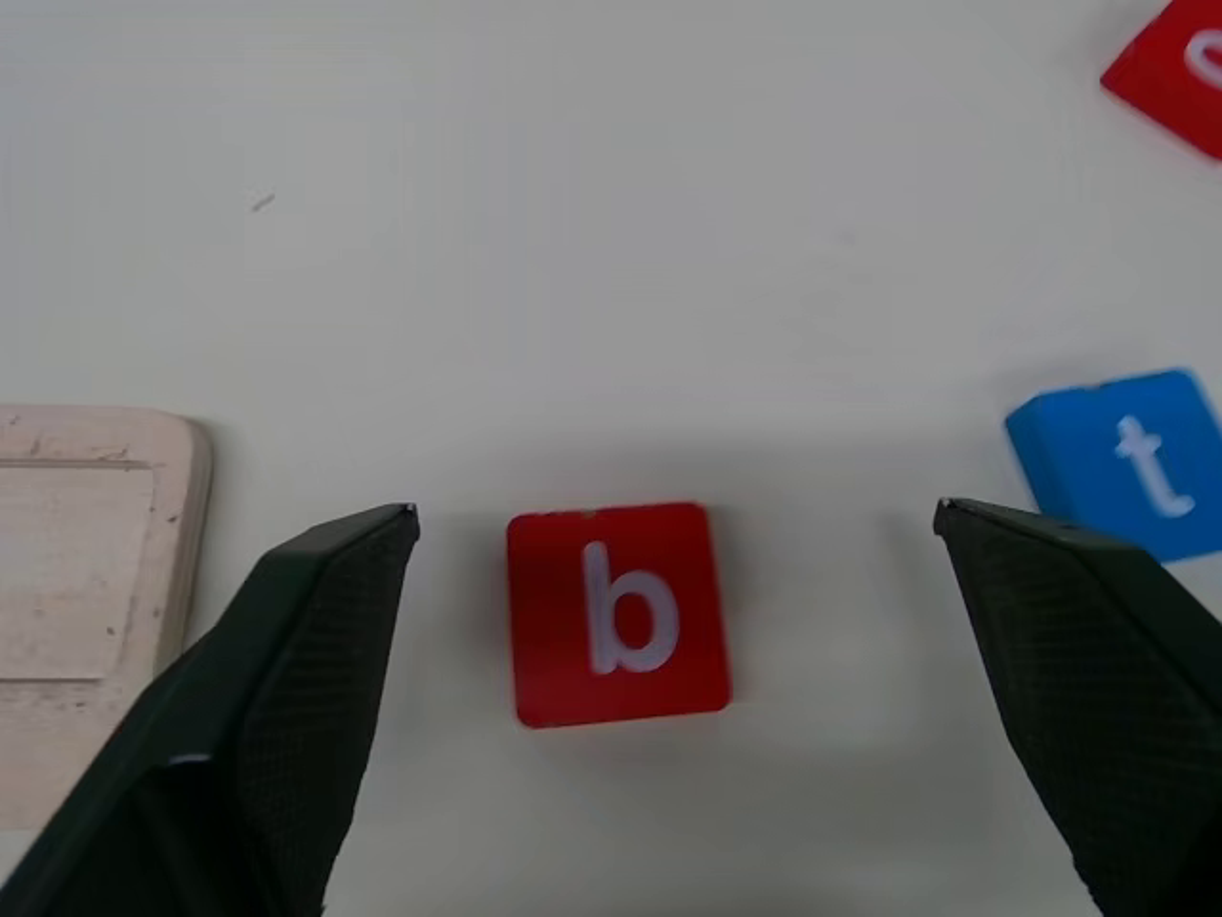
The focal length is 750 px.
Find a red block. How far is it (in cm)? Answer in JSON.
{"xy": [617, 635], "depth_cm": 10.9}
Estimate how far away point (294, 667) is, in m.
0.065
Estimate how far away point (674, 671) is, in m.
0.109
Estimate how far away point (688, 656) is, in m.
0.110
